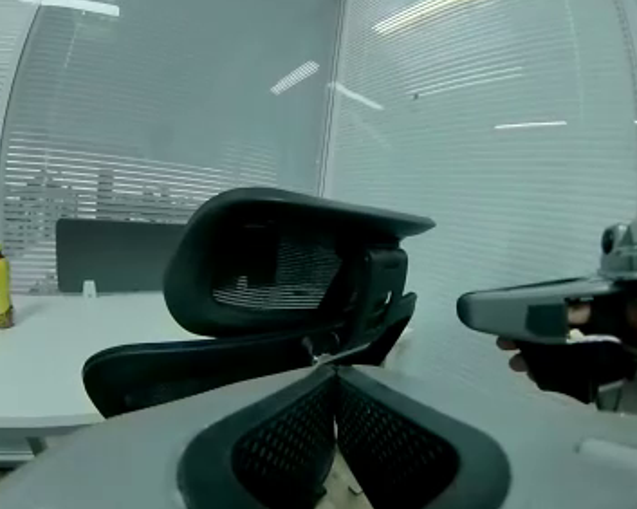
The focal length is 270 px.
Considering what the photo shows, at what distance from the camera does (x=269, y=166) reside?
3.598ft

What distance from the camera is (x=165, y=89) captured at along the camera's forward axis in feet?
2.62

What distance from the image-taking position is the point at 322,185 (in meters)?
1.25

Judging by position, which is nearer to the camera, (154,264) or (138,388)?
(138,388)

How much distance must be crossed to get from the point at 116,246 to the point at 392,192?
0.97 metres

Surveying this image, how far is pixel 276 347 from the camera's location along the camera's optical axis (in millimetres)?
269

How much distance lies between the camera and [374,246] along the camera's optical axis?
10.24 inches

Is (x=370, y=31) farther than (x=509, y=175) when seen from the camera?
Yes

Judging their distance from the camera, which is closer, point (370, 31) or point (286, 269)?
point (286, 269)

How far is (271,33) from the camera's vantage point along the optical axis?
96.8 cm

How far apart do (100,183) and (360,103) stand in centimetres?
103.1

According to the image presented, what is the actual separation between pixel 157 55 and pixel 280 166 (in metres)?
0.64

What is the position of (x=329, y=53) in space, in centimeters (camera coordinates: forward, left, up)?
(115.7, -4.3, 100.5)

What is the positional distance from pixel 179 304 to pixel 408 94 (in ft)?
3.25

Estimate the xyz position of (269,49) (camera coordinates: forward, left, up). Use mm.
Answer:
(983, 221, 875)

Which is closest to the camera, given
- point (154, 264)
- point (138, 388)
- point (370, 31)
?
point (138, 388)

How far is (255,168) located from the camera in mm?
1059

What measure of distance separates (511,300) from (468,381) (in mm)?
770

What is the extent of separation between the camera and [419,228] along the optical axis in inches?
11.54

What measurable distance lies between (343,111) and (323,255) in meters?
1.07

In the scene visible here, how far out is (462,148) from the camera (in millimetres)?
720

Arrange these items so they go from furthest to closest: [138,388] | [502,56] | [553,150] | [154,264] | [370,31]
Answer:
[370,31] > [154,264] > [502,56] > [553,150] > [138,388]

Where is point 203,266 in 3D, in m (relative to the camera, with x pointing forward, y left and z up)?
(0.251, 0.110, -0.012)
